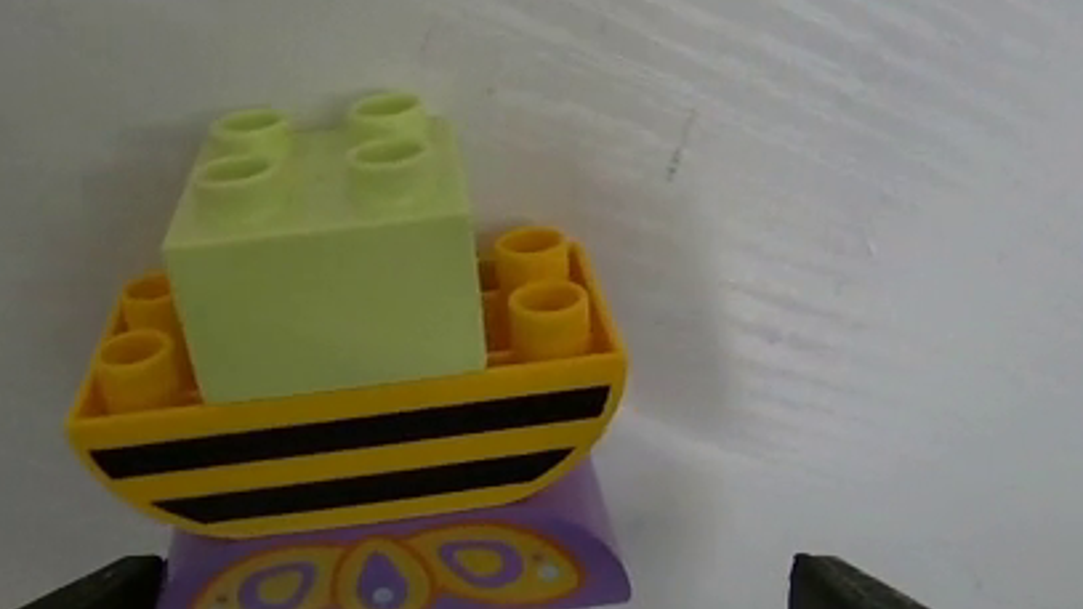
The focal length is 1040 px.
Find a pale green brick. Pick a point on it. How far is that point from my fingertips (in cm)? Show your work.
Where the fingertips would meet: at (472, 578), depth ~ 14.9 cm
Pale green brick: at (320, 248), depth ~ 10.6 cm
Forward = object depth - fingertip depth = 10.6 - 14.9 = -4.3 cm
Right of the fingertips ~ -1.4 cm
Down from the fingertips ~ -3.8 cm
Distance = sqrt(forward**2 + right**2 + down**2) = sqrt((-4.3)**2 + (-1.4)**2 + (-3.8)**2) = 5.9 cm
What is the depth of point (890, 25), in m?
0.129
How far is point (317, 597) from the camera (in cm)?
12.8
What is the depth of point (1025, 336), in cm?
15.8
